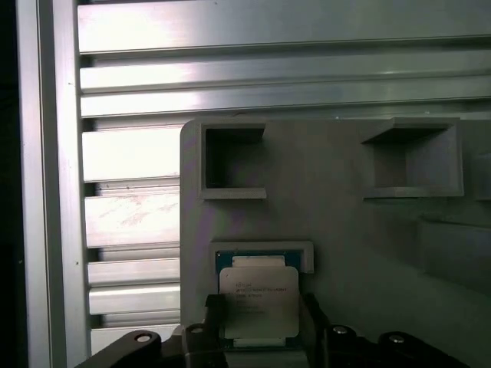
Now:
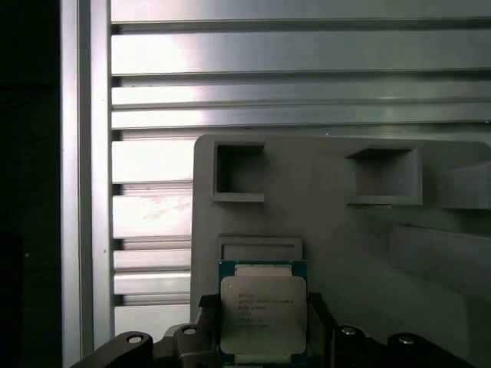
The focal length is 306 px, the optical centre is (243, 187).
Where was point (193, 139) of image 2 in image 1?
[179, 126]
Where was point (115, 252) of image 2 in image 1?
[89, 264]
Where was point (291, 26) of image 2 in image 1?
out of view
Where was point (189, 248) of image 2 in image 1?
[177, 256]
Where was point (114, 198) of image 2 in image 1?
[87, 199]
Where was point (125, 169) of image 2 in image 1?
[99, 165]
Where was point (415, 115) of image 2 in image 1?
[441, 91]
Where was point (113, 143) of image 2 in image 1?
[84, 134]
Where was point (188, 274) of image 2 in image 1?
[177, 288]
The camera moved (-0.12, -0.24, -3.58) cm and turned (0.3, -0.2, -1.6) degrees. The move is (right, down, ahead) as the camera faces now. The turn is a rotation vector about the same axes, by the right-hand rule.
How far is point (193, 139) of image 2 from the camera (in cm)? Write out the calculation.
Match in image 1: (179, 126)
Lens distortion: small
Corrected for the turn = (179, 126) rotated by (-0.3, 0.2, 1.6) degrees = (182, 126)
Parallax in y = 126 − 139 = -13 px
Pixels from centre = 126 − 187 = -61 px
Depth = (focal length × move down − pixels from centre × move ahead) ÷ parallax = (306 × (-0.24) − (-61) × (-3.58)) ÷ (-13) = (-73.44 − 218.38) ÷ (-13) = -291.82 ÷ (-13) = 22.4 cm
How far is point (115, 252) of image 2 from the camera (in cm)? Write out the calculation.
Match in image 1: (89, 264)
Lens distortion: small
Corrected for the turn = (89, 264) rotated by (-0.3, 0.2, 1.6) degrees = (88, 261)
Parallax in x = 88 − 115 = -27 px
Pixels from centre = 88 − 243 = -155 px
Depth = (focal length × move right − pixels from centre × move ahead) ÷ parallax = (306 × (-0.12) − (-155) × (-3.58)) ÷ (-27) = (-36.72 − 554.9) ÷ (-27) = -591.62 ÷ (-27) = 21.9 cm
